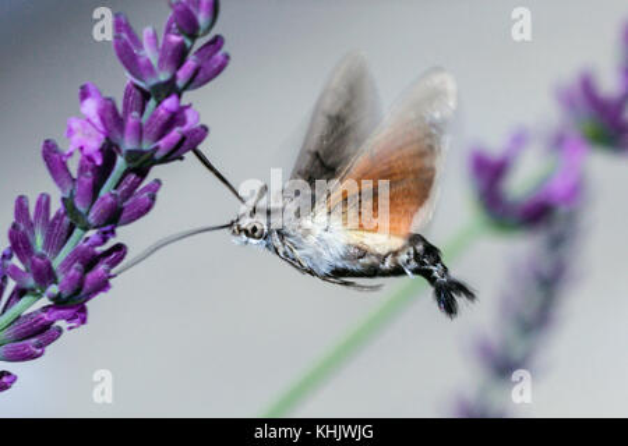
How far would I have to move to get from the green flower stem at (367,328) to the blurred lavender flower at (525,314) in a straight line (meters)? -> 0.051
Any idea how wide the hummingbird hawk moth at (356,162) is (meters)? -> 0.035
Work out which of the blurred lavender flower at (525,314) and the hummingbird hawk moth at (356,162) is closer to the camera. -> hummingbird hawk moth
